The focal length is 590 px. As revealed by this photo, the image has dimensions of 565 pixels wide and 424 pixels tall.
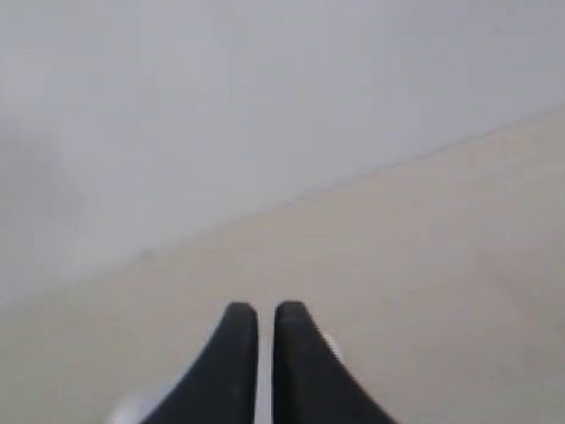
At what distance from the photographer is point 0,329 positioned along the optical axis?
708mm

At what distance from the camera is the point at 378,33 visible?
600 mm

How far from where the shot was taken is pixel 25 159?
641mm

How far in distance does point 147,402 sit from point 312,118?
0.331m

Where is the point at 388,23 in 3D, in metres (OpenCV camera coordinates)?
(0.107, -0.191, 0.596)

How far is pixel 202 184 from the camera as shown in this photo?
0.671 m

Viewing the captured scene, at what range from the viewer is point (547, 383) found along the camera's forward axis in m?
0.351

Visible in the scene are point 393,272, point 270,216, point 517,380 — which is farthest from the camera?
point 270,216

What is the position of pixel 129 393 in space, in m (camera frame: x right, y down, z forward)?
(-0.128, 0.151, 0.503)

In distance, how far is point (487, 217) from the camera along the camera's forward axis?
1.724 ft

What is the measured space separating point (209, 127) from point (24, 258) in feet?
0.900

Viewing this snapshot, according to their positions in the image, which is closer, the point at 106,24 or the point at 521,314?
the point at 521,314

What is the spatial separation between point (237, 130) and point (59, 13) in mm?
211

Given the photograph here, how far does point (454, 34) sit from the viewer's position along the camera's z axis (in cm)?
60.5

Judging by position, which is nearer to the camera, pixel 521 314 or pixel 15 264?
pixel 521 314

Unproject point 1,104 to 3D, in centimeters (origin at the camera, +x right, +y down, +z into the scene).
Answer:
(-29.1, -11.2, 61.0)

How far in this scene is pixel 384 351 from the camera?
42.7cm

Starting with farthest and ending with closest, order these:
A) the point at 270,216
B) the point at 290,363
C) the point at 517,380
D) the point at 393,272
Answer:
the point at 270,216 > the point at 393,272 > the point at 517,380 > the point at 290,363

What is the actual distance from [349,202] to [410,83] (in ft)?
0.467

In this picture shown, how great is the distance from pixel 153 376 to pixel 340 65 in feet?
1.157

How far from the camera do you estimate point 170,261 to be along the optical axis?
0.691 meters

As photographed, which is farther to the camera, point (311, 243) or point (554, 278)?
point (311, 243)

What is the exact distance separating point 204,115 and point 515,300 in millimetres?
363
